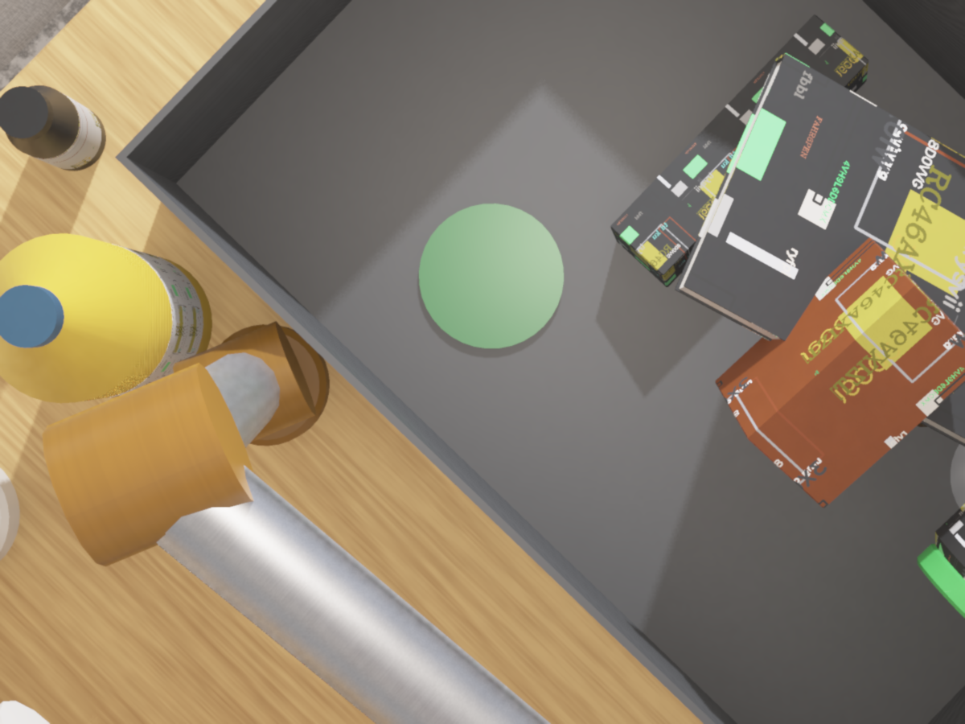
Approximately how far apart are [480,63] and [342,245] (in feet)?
0.482

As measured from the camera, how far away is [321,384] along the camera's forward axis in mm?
1147

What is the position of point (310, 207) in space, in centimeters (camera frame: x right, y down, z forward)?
(-11.1, -9.9, 117.6)

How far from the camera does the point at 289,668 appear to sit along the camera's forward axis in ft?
3.879

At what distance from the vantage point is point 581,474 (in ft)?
3.867

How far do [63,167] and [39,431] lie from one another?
0.171 metres

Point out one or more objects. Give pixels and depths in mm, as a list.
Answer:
- bottle [95, 318]: 911 mm
- coaster [491, 276]: 1173 mm

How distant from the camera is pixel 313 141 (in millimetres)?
1176

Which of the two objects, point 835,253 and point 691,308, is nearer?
point 835,253

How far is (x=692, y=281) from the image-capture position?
1.013m

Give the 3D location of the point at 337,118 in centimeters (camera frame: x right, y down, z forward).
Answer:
(-9.3, -15.7, 117.6)

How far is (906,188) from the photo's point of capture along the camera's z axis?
1.057m

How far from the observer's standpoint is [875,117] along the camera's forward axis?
3.467ft

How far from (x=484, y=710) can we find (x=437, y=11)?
58.4 cm

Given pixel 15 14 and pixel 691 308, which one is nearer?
pixel 691 308

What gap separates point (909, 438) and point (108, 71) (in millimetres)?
568

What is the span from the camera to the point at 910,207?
3.467 ft
